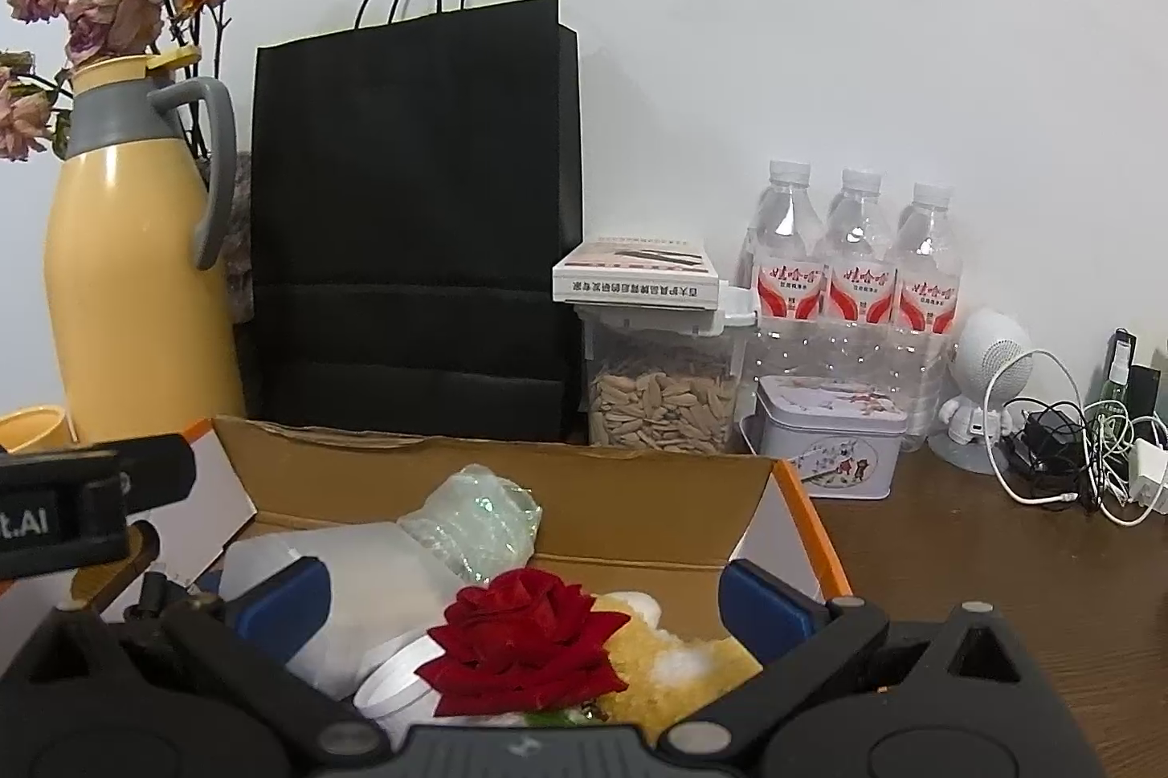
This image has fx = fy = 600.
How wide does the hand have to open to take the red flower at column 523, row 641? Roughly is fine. 5 cm.
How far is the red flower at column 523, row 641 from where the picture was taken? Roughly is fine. 15 cm.
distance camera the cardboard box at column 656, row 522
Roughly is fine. 30 cm.
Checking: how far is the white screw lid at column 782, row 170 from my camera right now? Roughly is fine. 40 cm.
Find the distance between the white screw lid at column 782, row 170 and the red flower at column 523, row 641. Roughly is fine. 41 cm.
